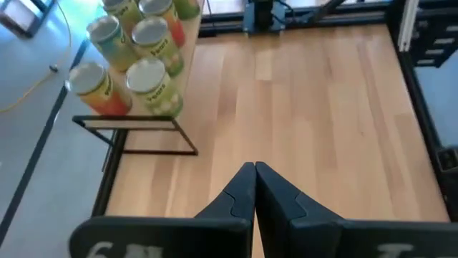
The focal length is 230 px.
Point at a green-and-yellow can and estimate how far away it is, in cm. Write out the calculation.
Location: (150, 82)
Endpoints: (134, 63), (179, 111)
Size in the image = sqrt((179 - 134)**2 + (111 - 63)**2) = 66 px
Actual size ~ 11.3 cm
Depth = focal length * actual size / size in the image = 230 * 11.3 / 66 = 39.4 cm
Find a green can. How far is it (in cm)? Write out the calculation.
Location: (152, 36)
Endpoints: (141, 56), (173, 41)
Size in the image = sqrt((173 - 141)**2 + (56 - 41)**2) = 35 px
Actual size ~ 6.6 cm
Depth = focal length * actual size / size in the image = 230 * 6.6 / 35 = 43.4 cm
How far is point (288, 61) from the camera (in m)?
0.656
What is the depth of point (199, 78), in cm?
67.3
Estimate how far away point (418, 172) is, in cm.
48.0
